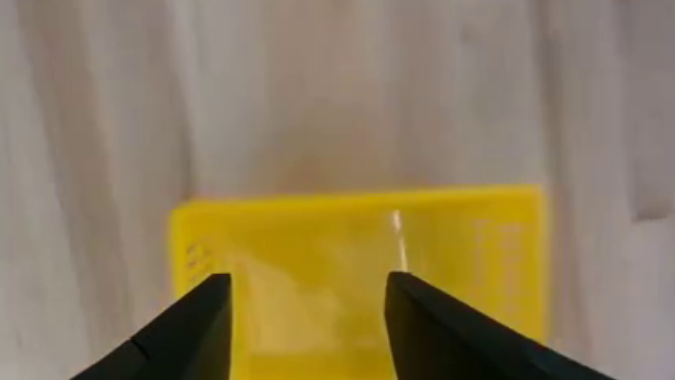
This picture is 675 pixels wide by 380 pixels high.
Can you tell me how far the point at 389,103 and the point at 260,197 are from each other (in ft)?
0.260

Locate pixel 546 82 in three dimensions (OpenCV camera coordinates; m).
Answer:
(0.104, -0.053, 0.282)

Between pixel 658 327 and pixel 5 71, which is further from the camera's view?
pixel 658 327

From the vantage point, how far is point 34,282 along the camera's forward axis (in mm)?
249

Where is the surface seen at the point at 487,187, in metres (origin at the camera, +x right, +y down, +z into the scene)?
(0.074, -0.001, 0.277)

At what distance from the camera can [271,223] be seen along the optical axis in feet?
0.852

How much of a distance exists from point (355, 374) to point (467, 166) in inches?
4.74

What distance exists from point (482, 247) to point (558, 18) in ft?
0.393

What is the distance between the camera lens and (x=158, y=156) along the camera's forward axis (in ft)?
0.838

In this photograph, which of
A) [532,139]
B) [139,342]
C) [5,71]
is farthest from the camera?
[532,139]

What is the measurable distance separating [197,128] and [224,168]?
2.4 centimetres

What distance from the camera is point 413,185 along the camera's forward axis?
0.897 ft

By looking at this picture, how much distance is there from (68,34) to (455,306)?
23.8 cm

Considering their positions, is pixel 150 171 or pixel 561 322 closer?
pixel 150 171

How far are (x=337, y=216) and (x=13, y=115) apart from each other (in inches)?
6.60

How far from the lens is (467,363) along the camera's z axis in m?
0.074

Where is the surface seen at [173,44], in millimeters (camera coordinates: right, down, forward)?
(-81, -71, 254)

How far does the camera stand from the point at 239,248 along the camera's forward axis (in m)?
0.259

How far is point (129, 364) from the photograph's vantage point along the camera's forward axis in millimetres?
65

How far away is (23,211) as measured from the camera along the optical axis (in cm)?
24.7

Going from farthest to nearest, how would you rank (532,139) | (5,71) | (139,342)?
(532,139) > (5,71) > (139,342)

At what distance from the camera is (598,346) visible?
0.292 metres

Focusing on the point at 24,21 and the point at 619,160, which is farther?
the point at 619,160
